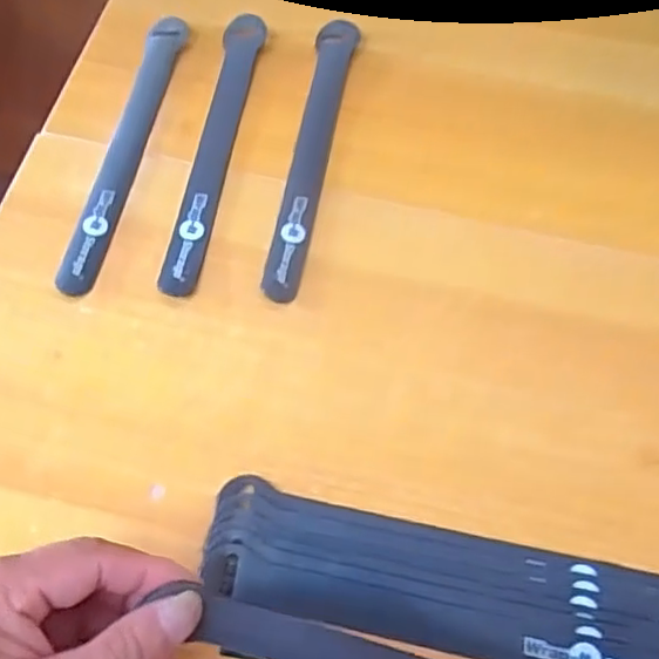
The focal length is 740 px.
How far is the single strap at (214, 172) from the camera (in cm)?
42.2
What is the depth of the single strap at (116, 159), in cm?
42.4
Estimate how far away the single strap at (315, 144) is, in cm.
42.1
